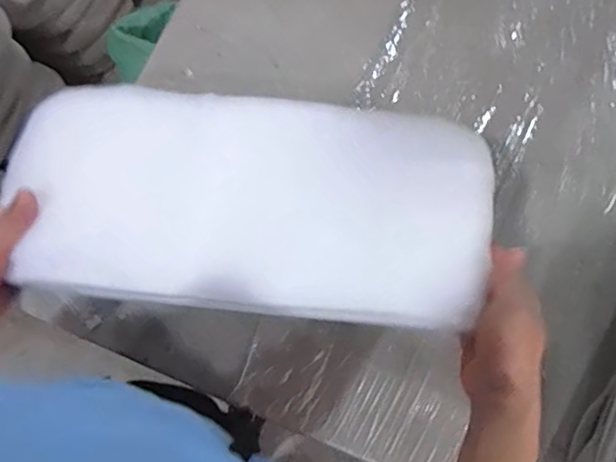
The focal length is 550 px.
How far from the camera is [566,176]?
671 millimetres

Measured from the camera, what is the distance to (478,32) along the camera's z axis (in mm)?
724

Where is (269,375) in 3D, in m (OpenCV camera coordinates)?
(-0.045, 0.168, 0.628)

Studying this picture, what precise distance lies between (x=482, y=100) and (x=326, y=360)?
383 millimetres

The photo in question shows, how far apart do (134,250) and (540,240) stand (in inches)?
18.21

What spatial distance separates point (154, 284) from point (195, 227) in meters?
0.066

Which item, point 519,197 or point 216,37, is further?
point 216,37

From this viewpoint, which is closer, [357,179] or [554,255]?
[357,179]

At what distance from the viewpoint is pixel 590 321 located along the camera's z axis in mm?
634

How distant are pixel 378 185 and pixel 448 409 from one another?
27.7 cm

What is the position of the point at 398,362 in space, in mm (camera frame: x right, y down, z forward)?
(105, 152, 626)

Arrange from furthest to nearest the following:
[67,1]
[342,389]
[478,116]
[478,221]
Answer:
[67,1], [478,116], [342,389], [478,221]

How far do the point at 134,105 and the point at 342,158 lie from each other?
213 mm

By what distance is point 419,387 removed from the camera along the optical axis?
622 mm

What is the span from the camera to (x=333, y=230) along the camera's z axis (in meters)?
0.534

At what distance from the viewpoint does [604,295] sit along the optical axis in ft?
2.103

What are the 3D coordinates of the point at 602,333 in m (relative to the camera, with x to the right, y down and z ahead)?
(0.345, 0.121, 0.629)

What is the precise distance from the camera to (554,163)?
67.1cm

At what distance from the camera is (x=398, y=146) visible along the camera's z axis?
53.9 centimetres

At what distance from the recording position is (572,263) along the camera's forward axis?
648 mm

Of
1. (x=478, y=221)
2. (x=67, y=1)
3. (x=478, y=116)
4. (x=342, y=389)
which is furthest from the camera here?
(x=67, y=1)

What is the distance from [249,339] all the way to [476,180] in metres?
0.311
